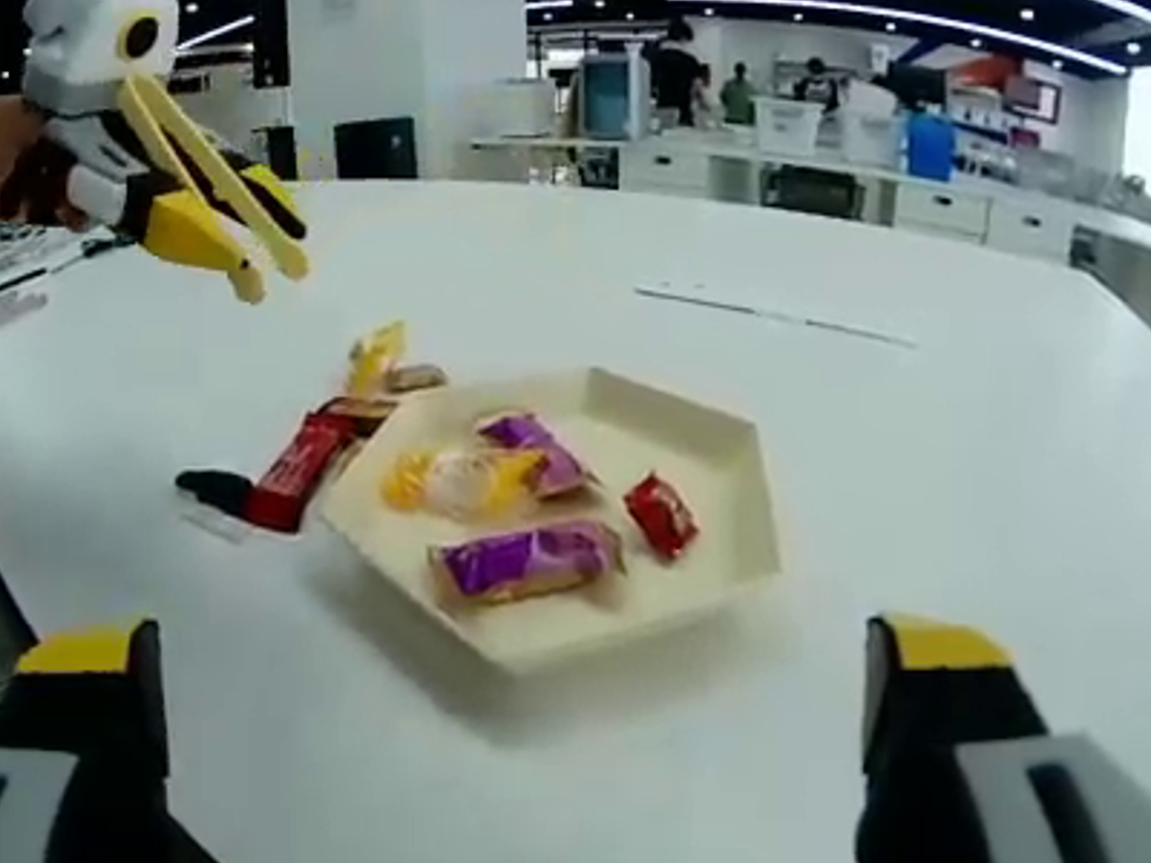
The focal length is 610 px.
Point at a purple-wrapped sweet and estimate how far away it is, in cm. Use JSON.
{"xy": [562, 556], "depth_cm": 23.8}
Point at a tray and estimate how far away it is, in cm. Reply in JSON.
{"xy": [625, 427], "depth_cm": 35.6}
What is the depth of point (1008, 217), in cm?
171.5
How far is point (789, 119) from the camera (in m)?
2.127
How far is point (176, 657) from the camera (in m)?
0.205
